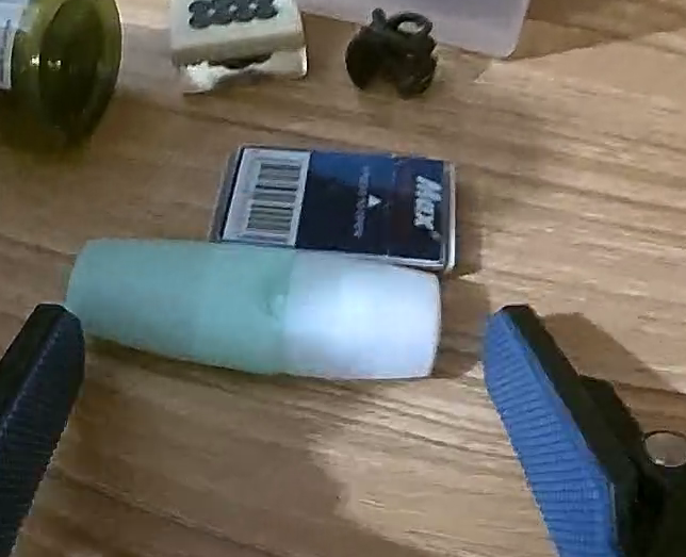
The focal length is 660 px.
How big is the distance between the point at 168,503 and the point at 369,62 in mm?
111

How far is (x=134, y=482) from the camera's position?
0.115 meters

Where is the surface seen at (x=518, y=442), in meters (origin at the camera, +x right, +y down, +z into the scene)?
(0.029, 0.028, 0.104)

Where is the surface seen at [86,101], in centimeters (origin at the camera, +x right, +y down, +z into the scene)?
(-6.2, -4.1, 14.6)

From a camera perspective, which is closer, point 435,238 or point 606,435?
point 606,435

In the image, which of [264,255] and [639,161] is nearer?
[264,255]

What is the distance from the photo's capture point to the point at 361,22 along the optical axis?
17.3cm

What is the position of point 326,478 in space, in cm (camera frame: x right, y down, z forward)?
(-0.2, 3.7, 11.7)

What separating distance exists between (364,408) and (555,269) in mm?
51

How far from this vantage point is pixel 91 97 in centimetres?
14.8

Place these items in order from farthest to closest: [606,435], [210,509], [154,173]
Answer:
[154,173]
[210,509]
[606,435]

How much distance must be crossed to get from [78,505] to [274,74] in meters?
0.115

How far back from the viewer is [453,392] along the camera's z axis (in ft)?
0.410

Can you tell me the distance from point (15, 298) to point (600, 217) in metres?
0.133

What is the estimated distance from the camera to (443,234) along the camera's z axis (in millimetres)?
133

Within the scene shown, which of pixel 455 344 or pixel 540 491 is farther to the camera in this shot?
pixel 455 344

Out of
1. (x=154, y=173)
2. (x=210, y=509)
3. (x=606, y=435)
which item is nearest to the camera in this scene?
(x=606, y=435)

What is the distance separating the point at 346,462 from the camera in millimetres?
119

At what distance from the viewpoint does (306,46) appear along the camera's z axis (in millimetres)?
169

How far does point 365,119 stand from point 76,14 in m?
0.074

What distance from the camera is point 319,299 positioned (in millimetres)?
119

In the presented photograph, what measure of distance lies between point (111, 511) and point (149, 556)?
0.037 feet

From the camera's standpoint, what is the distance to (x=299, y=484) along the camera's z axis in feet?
0.382
